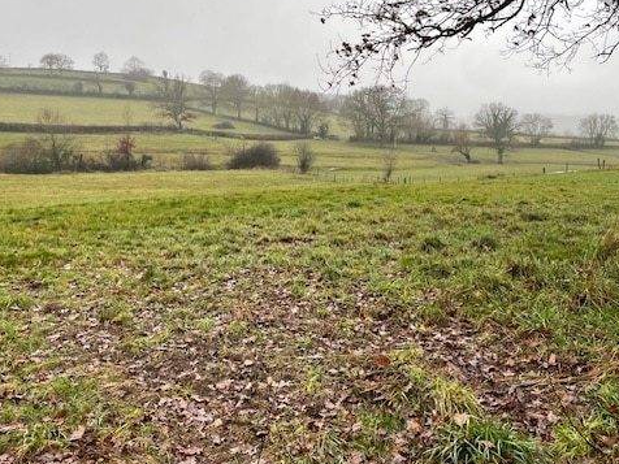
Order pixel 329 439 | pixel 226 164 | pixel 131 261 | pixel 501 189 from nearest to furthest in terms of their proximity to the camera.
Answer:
pixel 329 439 → pixel 131 261 → pixel 501 189 → pixel 226 164

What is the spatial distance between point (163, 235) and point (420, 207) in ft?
25.8

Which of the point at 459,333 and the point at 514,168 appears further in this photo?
the point at 514,168

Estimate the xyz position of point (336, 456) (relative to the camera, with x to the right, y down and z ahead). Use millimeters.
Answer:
(243, 2088, 4871)

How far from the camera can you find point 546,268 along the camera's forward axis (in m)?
8.61

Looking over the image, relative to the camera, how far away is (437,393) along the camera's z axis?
543 cm

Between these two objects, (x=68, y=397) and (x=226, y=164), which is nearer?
(x=68, y=397)

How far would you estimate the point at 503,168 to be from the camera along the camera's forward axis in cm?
6887

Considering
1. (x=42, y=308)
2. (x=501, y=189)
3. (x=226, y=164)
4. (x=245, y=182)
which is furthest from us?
(x=226, y=164)

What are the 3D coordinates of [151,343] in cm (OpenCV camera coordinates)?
(-224, 158, 724)

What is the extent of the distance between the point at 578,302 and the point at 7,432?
23.8 feet

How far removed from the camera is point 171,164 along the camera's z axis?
6022cm

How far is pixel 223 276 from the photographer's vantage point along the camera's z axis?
1002 cm

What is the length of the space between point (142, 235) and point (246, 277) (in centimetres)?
492

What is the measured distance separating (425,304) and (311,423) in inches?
128

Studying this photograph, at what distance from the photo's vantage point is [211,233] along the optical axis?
43.7 ft

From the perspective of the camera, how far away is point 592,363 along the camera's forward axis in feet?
19.6

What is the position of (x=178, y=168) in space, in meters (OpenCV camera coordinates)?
(-15.32, -7.48, 59.16)

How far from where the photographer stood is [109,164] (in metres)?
57.6

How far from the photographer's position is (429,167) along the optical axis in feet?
224

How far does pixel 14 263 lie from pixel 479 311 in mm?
9524

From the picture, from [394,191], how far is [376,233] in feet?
29.4

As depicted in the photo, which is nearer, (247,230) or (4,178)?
(247,230)
